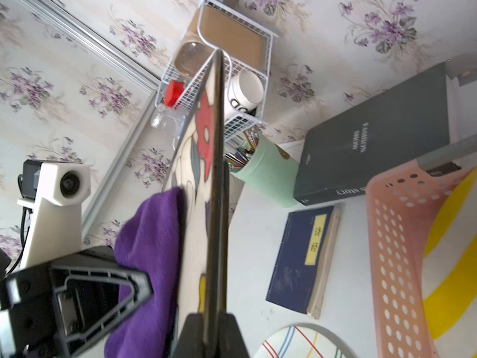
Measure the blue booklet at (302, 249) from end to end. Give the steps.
Real size ~ 18.5 cm
Endpoints: (287, 307), (313, 209)
Size in the image = sqrt((313 - 287)**2 + (307 - 209)**2) = 101 px
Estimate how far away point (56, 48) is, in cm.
73.2
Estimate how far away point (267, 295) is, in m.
0.541
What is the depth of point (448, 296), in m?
0.290
